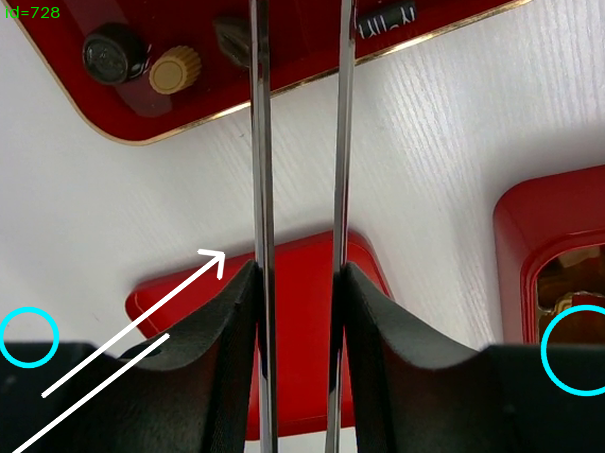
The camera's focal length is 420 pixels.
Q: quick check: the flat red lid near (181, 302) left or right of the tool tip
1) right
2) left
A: 2
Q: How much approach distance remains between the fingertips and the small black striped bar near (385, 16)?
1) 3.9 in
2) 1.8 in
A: 1
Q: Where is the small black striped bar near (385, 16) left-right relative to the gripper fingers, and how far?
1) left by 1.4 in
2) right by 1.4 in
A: 2
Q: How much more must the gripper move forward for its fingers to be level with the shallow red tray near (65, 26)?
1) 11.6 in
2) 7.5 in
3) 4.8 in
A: 3
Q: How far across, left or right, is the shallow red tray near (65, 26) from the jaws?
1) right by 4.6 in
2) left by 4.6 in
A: 2
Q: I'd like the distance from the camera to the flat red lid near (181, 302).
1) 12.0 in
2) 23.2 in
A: 1
